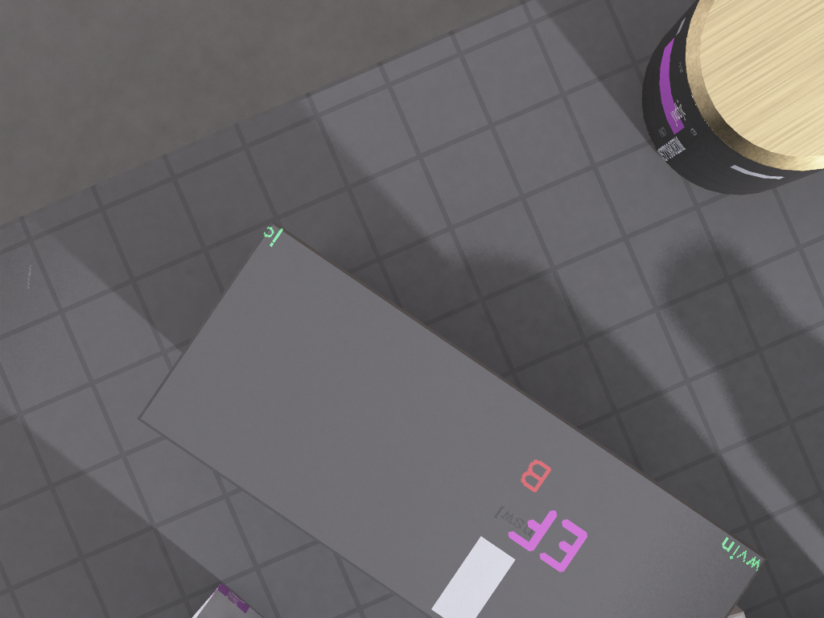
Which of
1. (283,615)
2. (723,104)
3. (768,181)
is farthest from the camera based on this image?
(283,615)

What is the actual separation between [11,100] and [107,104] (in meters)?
0.077

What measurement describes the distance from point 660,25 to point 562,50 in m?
0.039

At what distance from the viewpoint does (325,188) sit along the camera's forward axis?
0.640 metres

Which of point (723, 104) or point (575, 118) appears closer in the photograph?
point (723, 104)

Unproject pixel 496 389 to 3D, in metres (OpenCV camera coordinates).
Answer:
(0.022, 0.021, 0.439)

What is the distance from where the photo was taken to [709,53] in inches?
20.89

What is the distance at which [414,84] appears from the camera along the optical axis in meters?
0.641

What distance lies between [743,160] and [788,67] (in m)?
0.033

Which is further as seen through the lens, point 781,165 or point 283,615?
point 283,615

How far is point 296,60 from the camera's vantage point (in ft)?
4.379

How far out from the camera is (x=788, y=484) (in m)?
0.639

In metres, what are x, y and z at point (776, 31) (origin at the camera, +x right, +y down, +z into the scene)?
(0.117, -0.089, 0.531)

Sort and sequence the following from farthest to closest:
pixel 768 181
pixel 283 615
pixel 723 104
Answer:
pixel 283 615 > pixel 768 181 > pixel 723 104

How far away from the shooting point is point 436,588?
1.439 feet

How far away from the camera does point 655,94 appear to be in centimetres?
60.2

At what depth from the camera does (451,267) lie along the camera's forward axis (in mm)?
640

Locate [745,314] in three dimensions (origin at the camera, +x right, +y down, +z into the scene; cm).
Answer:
(12.9, 0.2, 64.0)

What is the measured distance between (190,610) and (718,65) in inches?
11.34

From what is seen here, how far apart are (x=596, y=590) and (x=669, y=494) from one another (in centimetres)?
3.2

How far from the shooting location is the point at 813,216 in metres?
0.640
